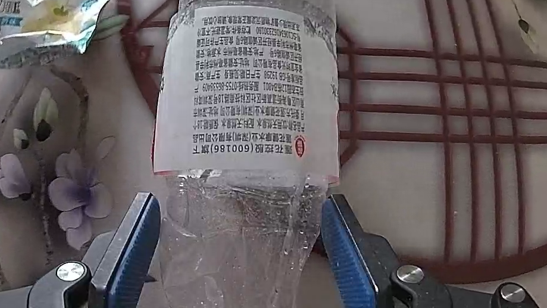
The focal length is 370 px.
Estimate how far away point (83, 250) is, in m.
0.167
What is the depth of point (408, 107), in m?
0.166
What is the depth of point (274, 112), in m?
0.104
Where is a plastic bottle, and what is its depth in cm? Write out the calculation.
Pixel: (246, 119)
Edge pixels: (168, 177), (337, 175)
Apparent size = sqrt((337 - 168)^2 + (177 - 175)^2) = 169 px
True size: about 5.1 cm
Distance = focal length * true size / apparent size = 370 * 5.1 / 169 = 11.2 cm
